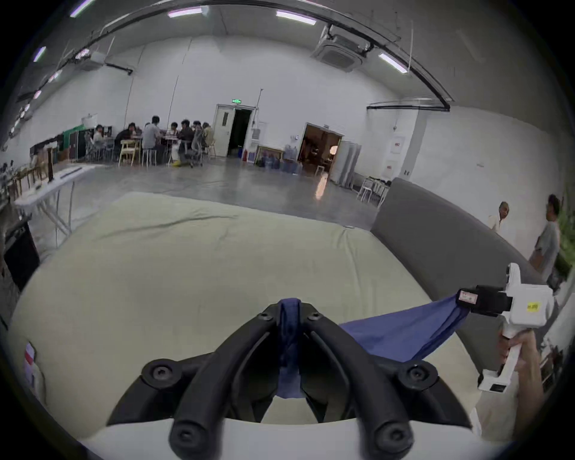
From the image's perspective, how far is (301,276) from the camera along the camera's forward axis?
67.4 centimetres

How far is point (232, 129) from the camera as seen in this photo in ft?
18.925

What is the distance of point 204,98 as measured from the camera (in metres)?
4.619

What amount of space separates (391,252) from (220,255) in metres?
1.113

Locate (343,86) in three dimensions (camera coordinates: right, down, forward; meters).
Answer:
(2.293, -5.951, 5.144)

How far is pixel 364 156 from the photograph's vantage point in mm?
6893

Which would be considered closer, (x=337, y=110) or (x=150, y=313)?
(x=150, y=313)

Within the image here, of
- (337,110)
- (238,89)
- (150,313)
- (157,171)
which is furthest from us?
(337,110)

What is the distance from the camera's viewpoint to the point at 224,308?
0.452 meters

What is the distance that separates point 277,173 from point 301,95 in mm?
3444

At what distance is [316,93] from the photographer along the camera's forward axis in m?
5.245

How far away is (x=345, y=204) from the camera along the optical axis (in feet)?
13.937

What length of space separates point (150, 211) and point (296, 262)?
85.6cm

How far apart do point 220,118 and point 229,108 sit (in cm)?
52.0

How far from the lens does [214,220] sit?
2.848 ft

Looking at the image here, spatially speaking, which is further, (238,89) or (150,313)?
(238,89)

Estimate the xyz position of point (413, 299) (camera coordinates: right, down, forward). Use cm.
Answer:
(65.0, 35.8, 68.0)

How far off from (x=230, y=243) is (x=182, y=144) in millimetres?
4199

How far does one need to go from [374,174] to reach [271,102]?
569.6 cm

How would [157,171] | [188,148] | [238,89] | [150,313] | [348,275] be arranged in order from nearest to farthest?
[150,313], [348,275], [157,171], [188,148], [238,89]

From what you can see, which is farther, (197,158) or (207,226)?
(197,158)

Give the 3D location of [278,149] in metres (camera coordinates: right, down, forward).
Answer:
(-0.369, -3.087, 5.993)

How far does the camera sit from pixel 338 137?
6.632 metres
